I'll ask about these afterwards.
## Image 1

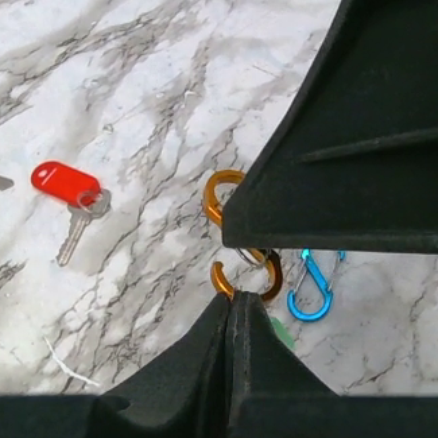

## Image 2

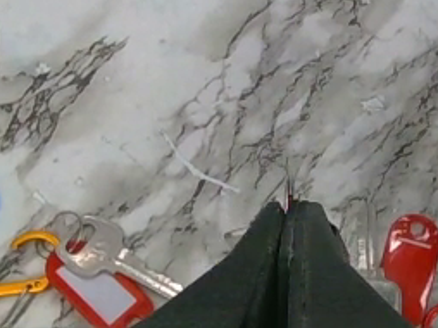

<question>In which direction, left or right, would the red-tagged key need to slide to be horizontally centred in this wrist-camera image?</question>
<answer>left</answer>
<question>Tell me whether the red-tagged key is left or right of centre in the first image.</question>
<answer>left</answer>
